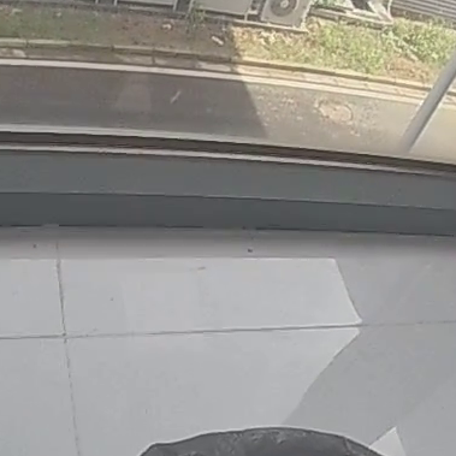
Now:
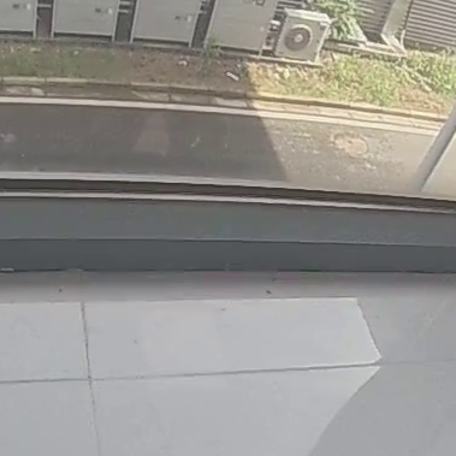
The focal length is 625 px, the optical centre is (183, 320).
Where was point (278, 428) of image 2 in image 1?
[258, 397]
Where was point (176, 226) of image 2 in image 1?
[157, 192]
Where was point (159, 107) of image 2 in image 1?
[141, 70]
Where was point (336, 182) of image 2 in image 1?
[319, 144]
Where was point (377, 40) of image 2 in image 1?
[363, 7]
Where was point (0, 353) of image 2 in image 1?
out of view
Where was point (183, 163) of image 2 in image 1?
[165, 128]
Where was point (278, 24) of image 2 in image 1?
out of view
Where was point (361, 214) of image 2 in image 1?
[345, 185]
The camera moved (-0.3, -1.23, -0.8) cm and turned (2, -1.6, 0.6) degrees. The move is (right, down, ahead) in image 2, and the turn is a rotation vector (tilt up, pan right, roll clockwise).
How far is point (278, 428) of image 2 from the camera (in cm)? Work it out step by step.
Match in image 1: (258, 397)
Lens distortion: small
Corrected for the turn = (258, 397) rotated by (-2, 1.6, -0.6) degrees = (277, 419)
Shift in y = 419 - 428 = -9 px, too small to triangulate
Estimated depth: about 62.5 cm
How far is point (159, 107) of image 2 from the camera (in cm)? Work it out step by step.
Match in image 1: (141, 70)
Lens distortion: too large to triangulate
Estimated depth: about 62.6 cm
